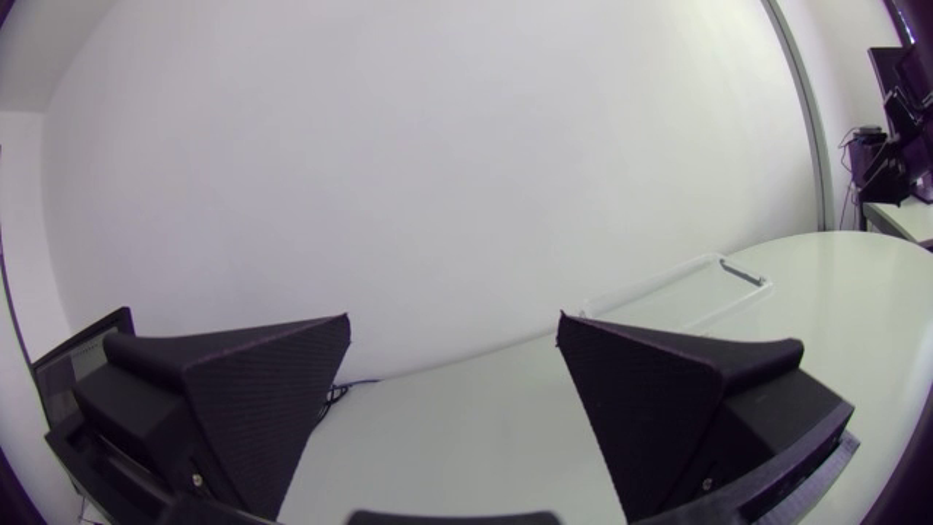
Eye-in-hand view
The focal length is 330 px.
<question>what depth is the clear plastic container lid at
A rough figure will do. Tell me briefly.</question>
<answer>That's 659 millimetres.</answer>
